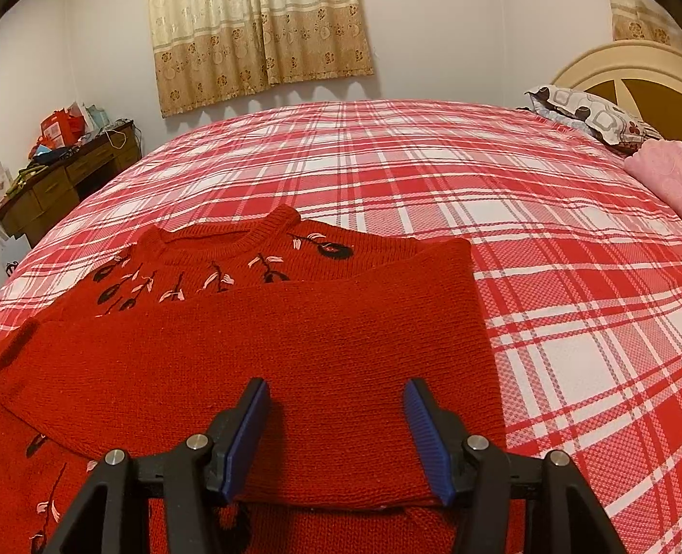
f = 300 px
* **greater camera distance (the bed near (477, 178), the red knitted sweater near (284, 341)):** bed
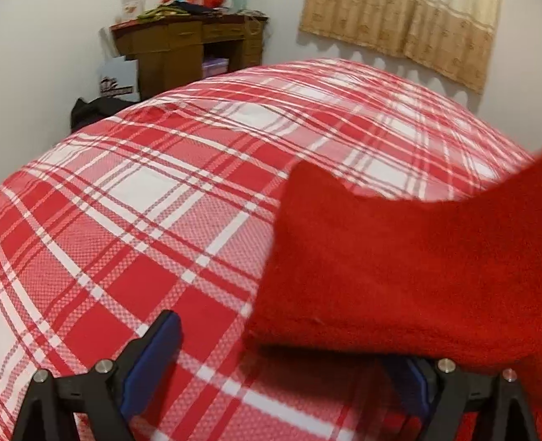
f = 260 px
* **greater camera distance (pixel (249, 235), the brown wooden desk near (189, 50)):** brown wooden desk near (189, 50)
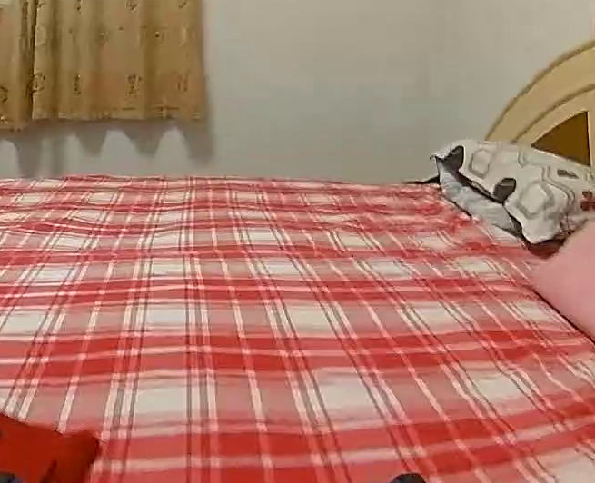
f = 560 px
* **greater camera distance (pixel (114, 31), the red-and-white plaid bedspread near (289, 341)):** pixel (114, 31)
